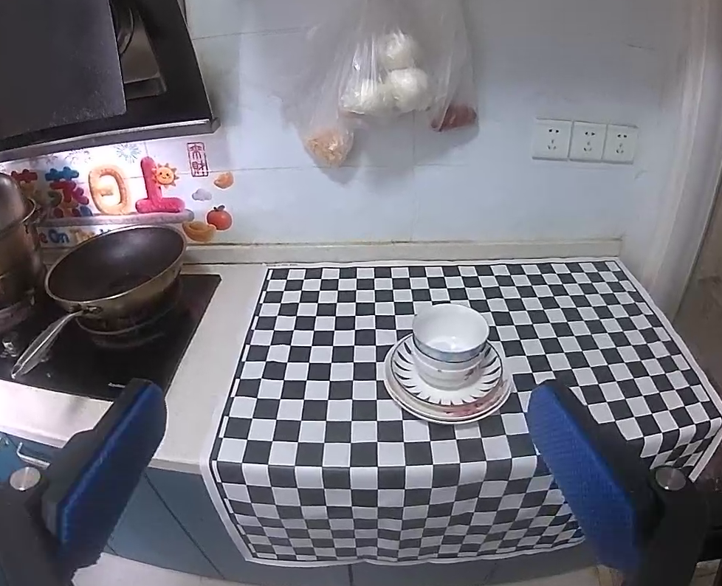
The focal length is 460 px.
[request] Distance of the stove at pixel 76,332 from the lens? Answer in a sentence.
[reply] The estimated depth of the stove at pixel 76,332 from the camera is 87.6 cm.
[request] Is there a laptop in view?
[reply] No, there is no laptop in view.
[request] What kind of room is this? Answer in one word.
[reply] Kitchen
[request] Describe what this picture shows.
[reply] A stack of bowls and plates sits on a black-and-white checkered cloth beside a stove with a pan on it, with plastic bags hanging on the wall behind and two blue-padded gripper fingers in the foreground.
